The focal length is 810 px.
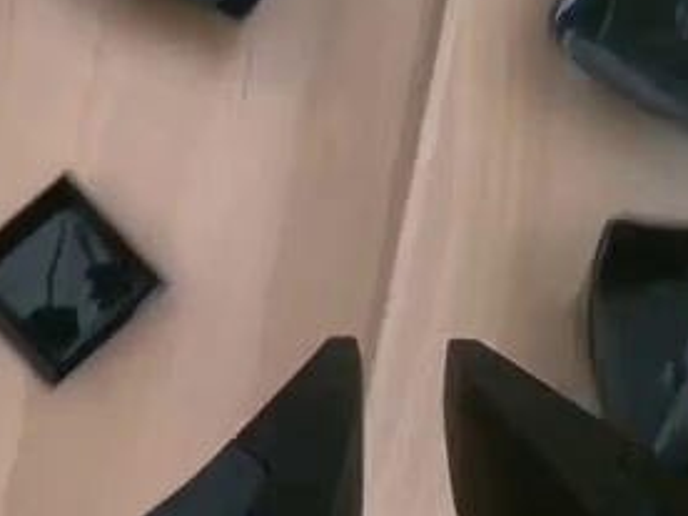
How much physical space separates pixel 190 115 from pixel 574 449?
0.30m

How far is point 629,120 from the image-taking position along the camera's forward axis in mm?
241

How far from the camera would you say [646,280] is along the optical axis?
229mm

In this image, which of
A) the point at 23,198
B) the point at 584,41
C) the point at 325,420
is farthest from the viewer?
the point at 23,198

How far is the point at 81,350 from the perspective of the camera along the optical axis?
33.1 centimetres

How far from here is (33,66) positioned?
33.5cm

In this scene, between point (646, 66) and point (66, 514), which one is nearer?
point (646, 66)

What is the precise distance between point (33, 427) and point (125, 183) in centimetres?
10.9

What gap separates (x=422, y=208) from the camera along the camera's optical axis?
22.2 cm

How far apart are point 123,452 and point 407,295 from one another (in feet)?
0.58

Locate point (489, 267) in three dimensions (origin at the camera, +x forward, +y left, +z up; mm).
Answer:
(227, -40, -3)

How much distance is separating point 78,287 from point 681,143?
0.762 feet

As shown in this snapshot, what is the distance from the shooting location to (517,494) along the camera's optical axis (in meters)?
0.08

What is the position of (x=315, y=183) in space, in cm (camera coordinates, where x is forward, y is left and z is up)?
(36.5, 1.3, 3.4)

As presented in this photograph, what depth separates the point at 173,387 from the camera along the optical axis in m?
0.35

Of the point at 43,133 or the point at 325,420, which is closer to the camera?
the point at 325,420

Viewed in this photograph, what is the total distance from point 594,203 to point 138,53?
20.8 centimetres

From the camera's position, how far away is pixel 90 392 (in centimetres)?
33.7

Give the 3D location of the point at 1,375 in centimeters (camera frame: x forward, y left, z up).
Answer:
(32.8, 14.1, -4.8)

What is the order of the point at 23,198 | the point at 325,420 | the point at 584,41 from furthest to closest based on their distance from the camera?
the point at 23,198, the point at 584,41, the point at 325,420

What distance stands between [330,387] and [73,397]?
0.907ft

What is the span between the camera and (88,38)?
34.2 cm

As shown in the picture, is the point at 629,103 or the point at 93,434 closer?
the point at 629,103
